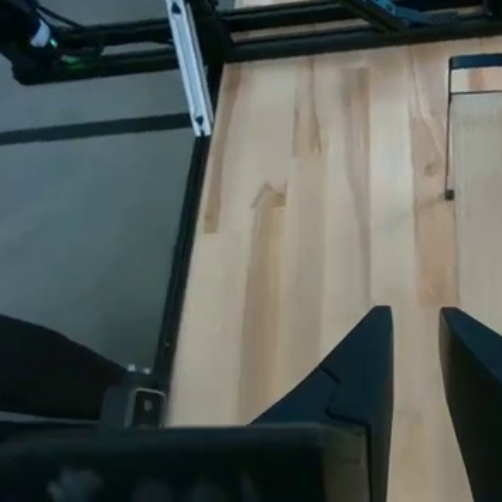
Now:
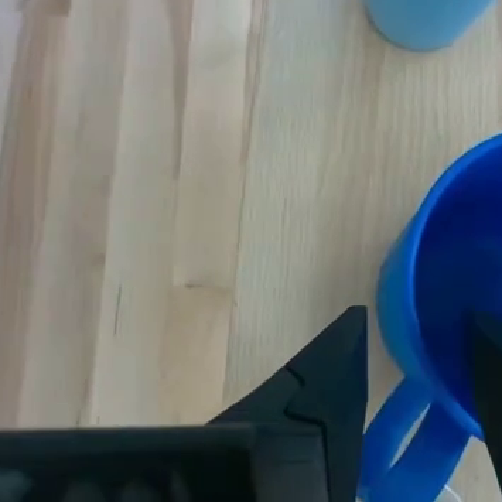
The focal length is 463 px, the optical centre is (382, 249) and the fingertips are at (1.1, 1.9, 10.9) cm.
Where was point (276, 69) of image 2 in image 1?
[471, 245]
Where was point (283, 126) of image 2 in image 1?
[483, 287]
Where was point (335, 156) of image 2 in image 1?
out of view
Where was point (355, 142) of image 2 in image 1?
out of view
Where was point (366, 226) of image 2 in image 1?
out of view
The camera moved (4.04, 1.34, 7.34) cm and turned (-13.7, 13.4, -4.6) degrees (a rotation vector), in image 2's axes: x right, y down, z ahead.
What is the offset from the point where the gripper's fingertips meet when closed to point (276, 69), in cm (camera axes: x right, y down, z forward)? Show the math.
Match in image 1: (471, 245)
Lens distortion: small
Corrected for the turn = (471, 245) rotated by (13.7, -13.4, 4.6) degrees = (367, 136)
Disparity in x = 367 - 276 = 91 px
Pixels from centre = 367 - 382 = -15 px
Depth = (focal length × move right - pixels from centre × move ahead) / disparity = (463 × 4.04 - (-15) × 7.34) / 91 = (1870.52 - (-110.1)) / 91 = 1980.62 / 91 = 21.8 cm
Right of the camera = (x - centre x) × depth / focal length = (276 - 382) × 21.8 / 463 = -5.0 cm
Down from the camera = (y - centre y) × depth / focal length = (69 - 249) × 21.8 / 463 = -8.5 cm
From the fingertips = (right, down, depth) - fingertips = (-5.0, -8.5, 21.8) - (1.1, 1.9, 10.9) = (-6.1, -10.4, 10.9) cm
Is that point where the fingertips would close? no
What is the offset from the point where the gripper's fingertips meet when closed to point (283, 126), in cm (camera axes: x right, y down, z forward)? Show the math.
Match in image 1: (483, 287)
Lens distortion: small
Corrected for the turn = (483, 287) rotated by (13.7, -13.4, 4.6) degrees = (374, 179)
Disparity in x = 374 - 283 = 91 px
Pixels from centre = 374 - 382 = -8 px
Depth = (focal length × move right - pixels from centre × move ahead) / disparity = (463 × 4.04 - (-8) × 7.34) / 91 = (1870.52 - (-58.72)) / 91 = 1929.24 / 91 = 21.2 cm
Right of the camera = (x - centre x) × depth / focal length = (283 - 382) × 21.2 / 463 = -4.5 cm
Down from the camera = (y - centre y) × depth / focal length = (126 - 249) × 21.2 / 463 = -5.6 cm
From the fingertips = (right, down, depth) - fingertips = (-4.5, -5.6, 21.2) - (1.1, 1.9, 10.9) = (-5.6, -7.5, 10.3) cm
Is that point where the fingertips would close? no
